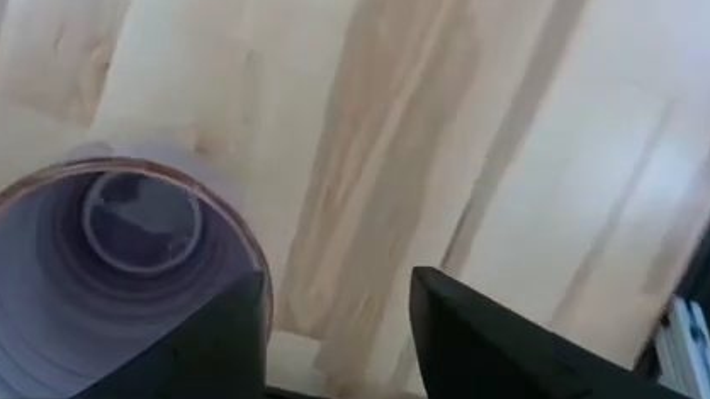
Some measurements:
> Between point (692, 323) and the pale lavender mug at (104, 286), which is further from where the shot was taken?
Comparing how far the pale lavender mug at (104, 286) and point (692, 323) are from the camera, the farther is point (692, 323).
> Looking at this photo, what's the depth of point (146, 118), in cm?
Seen from the camera, point (146, 118) lies at a depth of 22.8 centimeters.
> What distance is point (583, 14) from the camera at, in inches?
Point (583, 14) lies at roughly 10.9 inches from the camera.
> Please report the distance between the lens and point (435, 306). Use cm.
The z-distance from the camera to point (435, 306) is 9.3 centimeters.
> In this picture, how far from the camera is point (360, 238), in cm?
Point (360, 238) sits 27.2 centimeters from the camera.
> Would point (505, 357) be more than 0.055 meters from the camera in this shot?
yes
